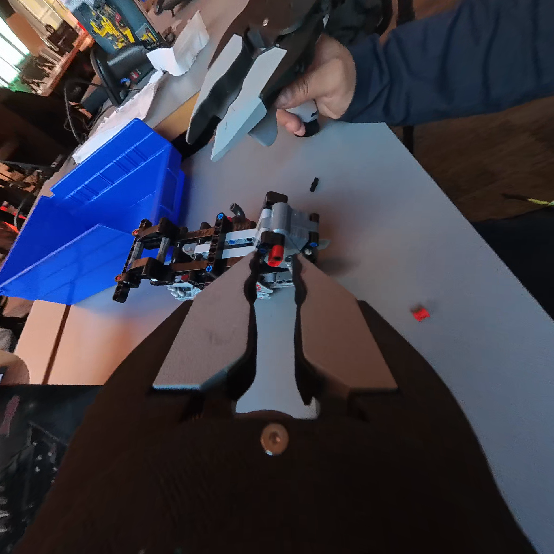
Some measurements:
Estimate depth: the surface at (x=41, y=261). Approximately 11 in.
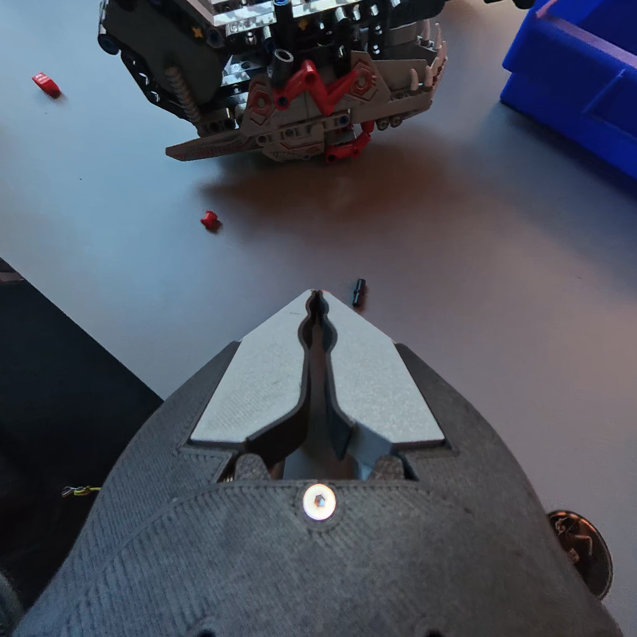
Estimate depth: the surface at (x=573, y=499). Approximately 5 in.
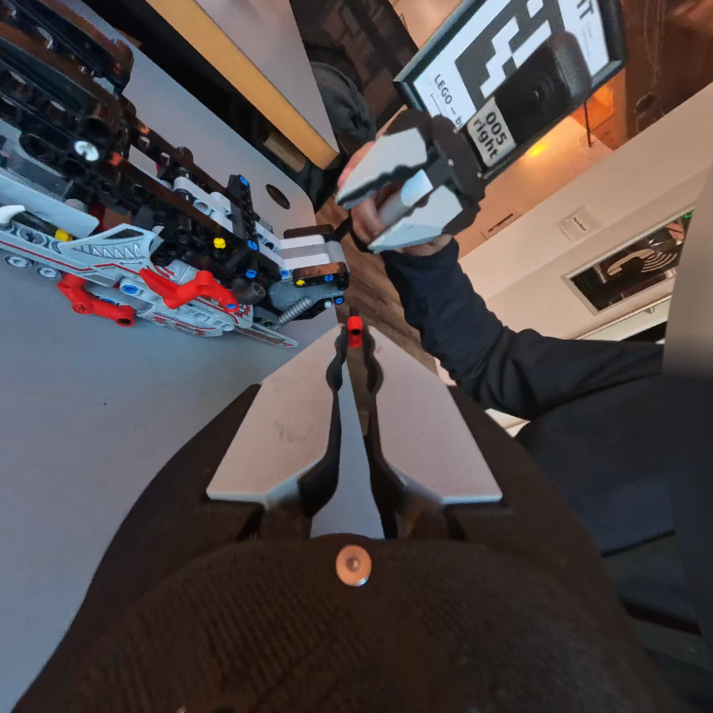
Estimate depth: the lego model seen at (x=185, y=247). Approximately 5 in.
